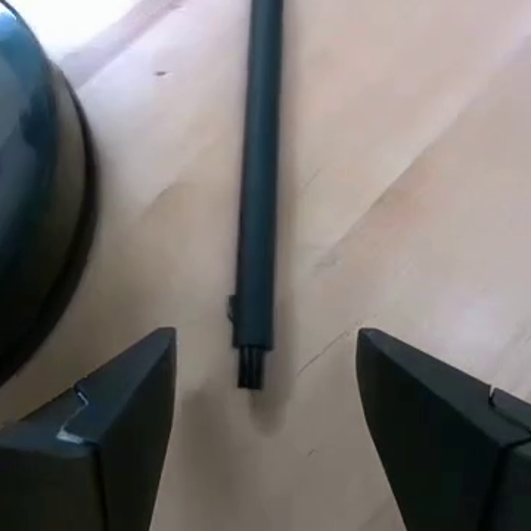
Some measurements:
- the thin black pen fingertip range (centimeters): 4.5
